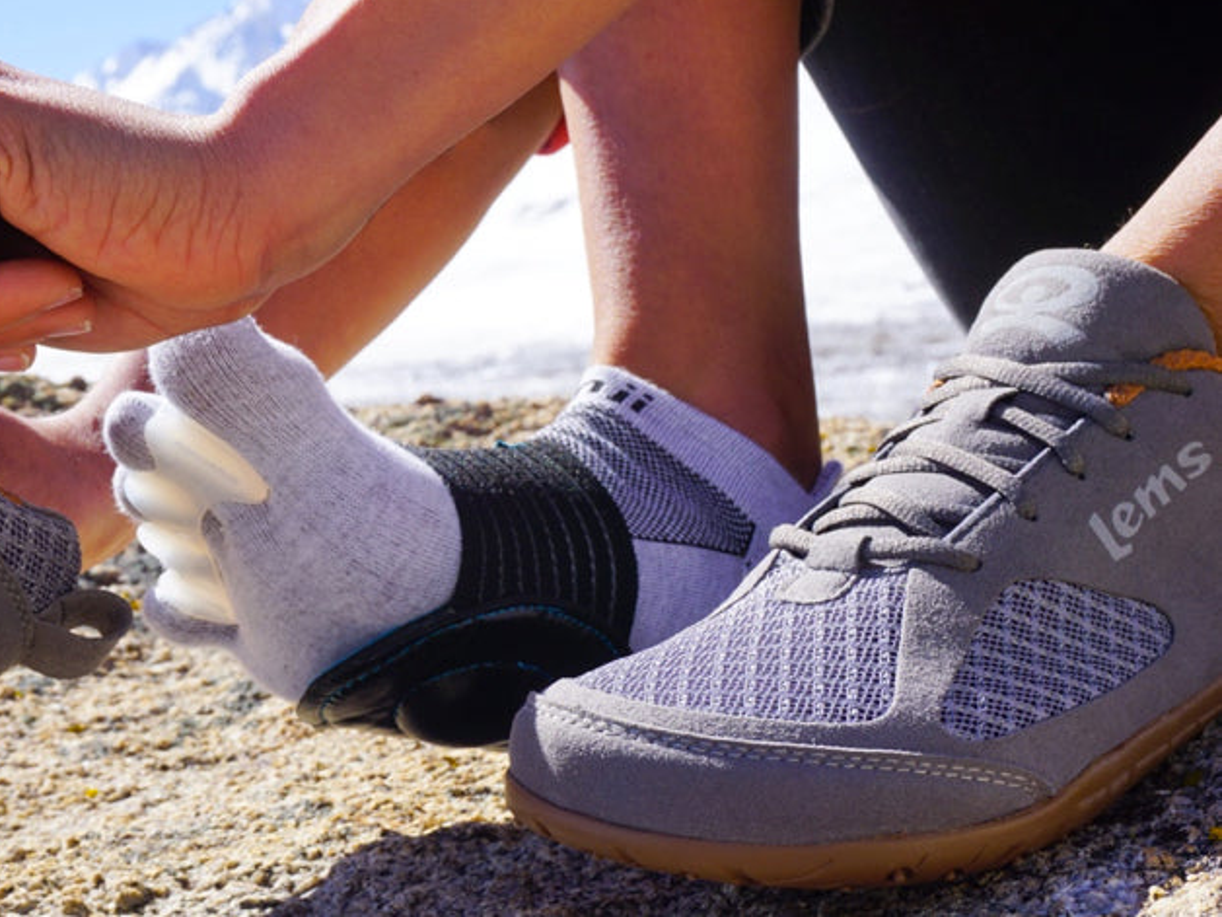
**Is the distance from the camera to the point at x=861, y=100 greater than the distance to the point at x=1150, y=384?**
yes

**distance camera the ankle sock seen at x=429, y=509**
77.0 cm

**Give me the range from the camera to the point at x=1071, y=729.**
66.2 cm

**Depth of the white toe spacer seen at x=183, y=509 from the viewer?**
75.3 cm

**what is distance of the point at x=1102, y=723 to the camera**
66.6 cm

